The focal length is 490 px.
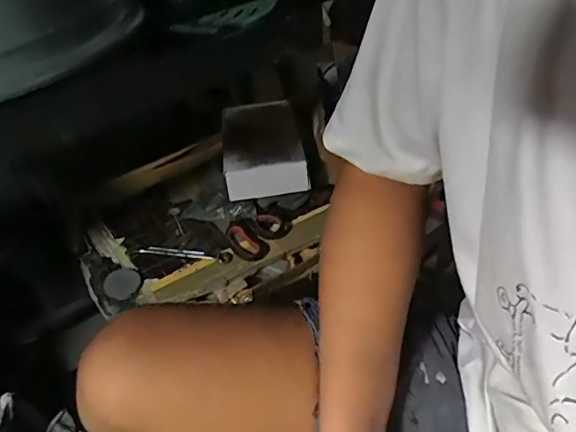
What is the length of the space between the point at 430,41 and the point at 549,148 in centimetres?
10.1

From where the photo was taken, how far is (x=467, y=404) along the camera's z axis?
410 millimetres

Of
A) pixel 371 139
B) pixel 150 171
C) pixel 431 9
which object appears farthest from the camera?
pixel 150 171

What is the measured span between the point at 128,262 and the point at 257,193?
21.1 centimetres

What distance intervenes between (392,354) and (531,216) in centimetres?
18.5

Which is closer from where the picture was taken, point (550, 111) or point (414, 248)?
point (550, 111)

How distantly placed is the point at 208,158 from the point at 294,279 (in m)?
0.292

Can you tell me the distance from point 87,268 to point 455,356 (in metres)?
0.499

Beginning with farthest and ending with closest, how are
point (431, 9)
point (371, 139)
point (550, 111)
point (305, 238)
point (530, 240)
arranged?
1. point (305, 238)
2. point (371, 139)
3. point (431, 9)
4. point (530, 240)
5. point (550, 111)

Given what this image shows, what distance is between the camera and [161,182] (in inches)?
33.34

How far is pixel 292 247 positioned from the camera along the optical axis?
29.36 inches

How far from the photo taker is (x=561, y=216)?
0.770ft

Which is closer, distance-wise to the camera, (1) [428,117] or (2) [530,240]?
(2) [530,240]

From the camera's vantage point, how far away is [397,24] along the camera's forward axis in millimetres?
327

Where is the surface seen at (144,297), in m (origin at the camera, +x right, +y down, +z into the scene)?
(-0.194, 0.109, 0.666)

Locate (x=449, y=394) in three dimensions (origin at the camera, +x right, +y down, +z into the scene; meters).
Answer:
(0.139, 0.154, 0.423)

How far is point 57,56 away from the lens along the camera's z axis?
472mm

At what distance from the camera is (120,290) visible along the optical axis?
2.196ft

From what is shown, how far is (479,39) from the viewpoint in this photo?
0.265 metres

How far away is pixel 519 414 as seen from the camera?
0.356 meters

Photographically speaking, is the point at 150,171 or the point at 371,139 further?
the point at 150,171

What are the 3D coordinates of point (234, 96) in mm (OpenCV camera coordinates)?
(-111, -249, 1027)

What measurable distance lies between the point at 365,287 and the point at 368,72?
0.537ft
